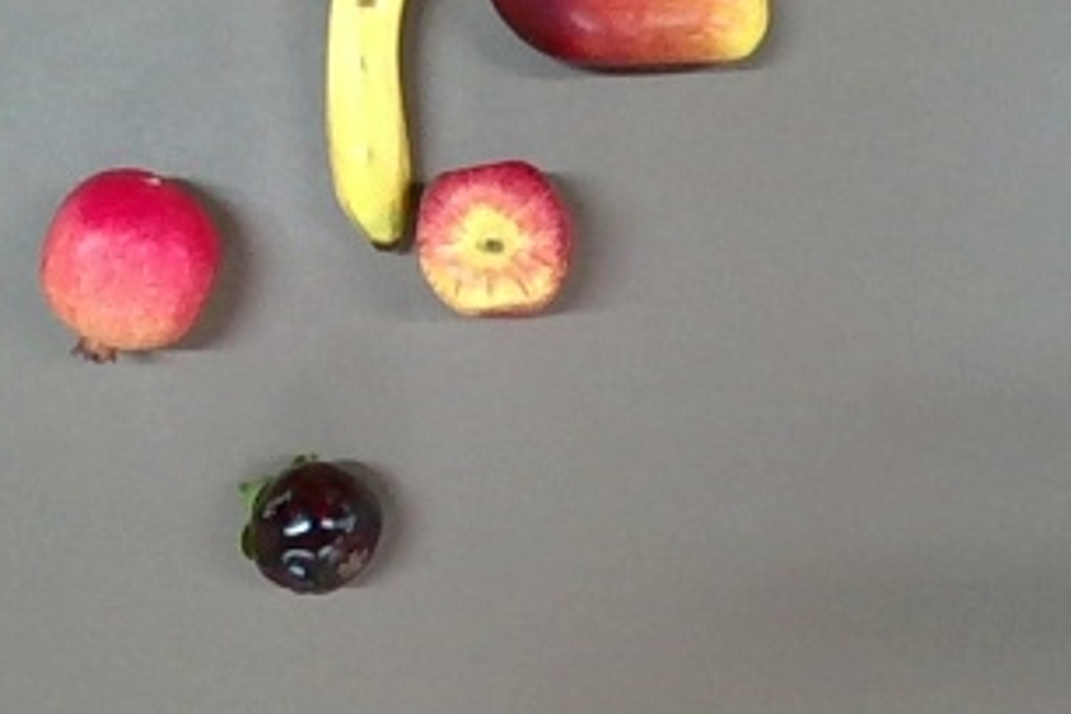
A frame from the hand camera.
Find the true width of the apple located at (495, 236). Round it.
7 centimeters.
How far from the camera would you say the banana located at (383, 19) is? Round it.
59 centimeters.
